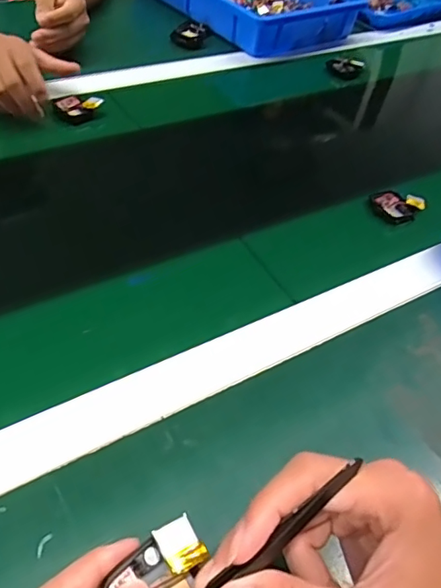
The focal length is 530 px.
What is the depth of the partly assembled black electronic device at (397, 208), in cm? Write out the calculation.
Opposite edges: (369, 198), (424, 210)
Physical span ≈ 6.1 cm
Span in the image = √((424 − 369)² + (210 − 198)²) = 56 px
Distance = focal length × physical span ÷ span in the image = 530 × 6.1 ÷ 56 = 57.7 cm
